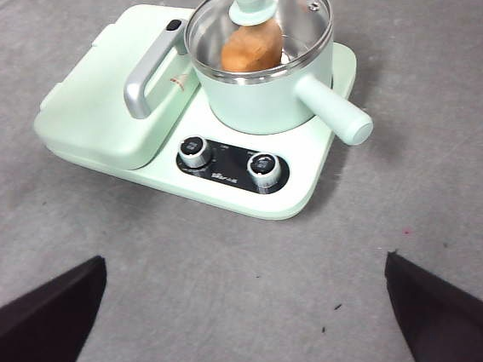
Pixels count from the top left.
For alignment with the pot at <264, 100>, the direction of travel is right.
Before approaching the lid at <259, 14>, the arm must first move one centimetre right and eight centimetres up.
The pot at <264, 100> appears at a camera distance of thirty-nine centimetres.
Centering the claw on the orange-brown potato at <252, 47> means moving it one centimetre right and five centimetres up.
